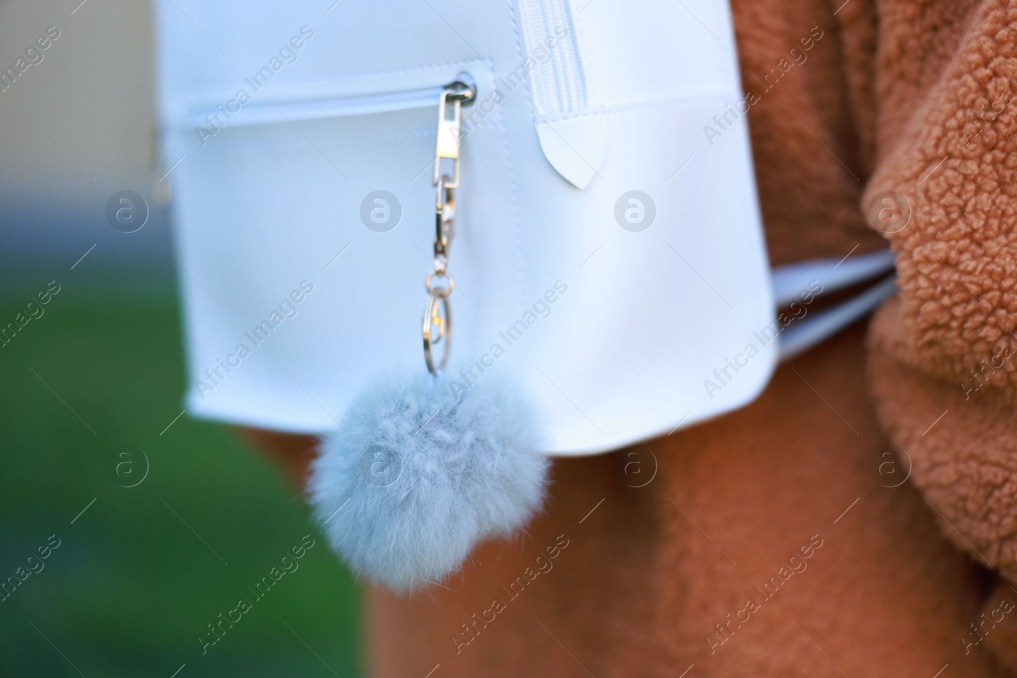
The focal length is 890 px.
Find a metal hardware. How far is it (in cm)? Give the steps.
Position in the image: (445, 215)
Opposite edges: (432, 372), (461, 73)
Size in pixels = √((461 − 432)² + (372 − 73)²) = 300 px
Real size ≈ 10.1 cm
Distance = focal length × real size / size in pixels = 890 × 10.1 / 300 = 30.0 cm
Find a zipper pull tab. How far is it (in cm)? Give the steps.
Position in the image: (452, 125)
Opposite edges: (445, 186), (461, 73)
Size in pixels = √((461 − 445)² + (186 − 73)²) = 114 px
Real size ≈ 3.8 cm
Distance = focal length × real size / size in pixels = 890 × 3.8 / 114 = 29.7 cm
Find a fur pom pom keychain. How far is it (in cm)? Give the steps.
Position in the image: (426, 439)
Opposite edges: (410, 586), (471, 81)
Size in pixels = √((471 − 410)² + (586 − 81)²) = 509 px
Real size ≈ 16.0 cm
Distance = focal length × real size / size in pixels = 890 × 16.0 / 509 = 28.0 cm
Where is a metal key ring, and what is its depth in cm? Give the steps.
Position in the image: (442, 332)
Opposite edges: (435, 374), (440, 290)
Size in pixels = √((440 − 435)² + (374 − 290)²) = 84 px
Real size ≈ 2.9 cm
Distance = focal length × real size / size in pixels = 890 × 2.9 / 84 = 30.7 cm
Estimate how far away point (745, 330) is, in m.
0.333
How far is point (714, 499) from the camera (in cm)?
34.3
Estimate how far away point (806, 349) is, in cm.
35.8
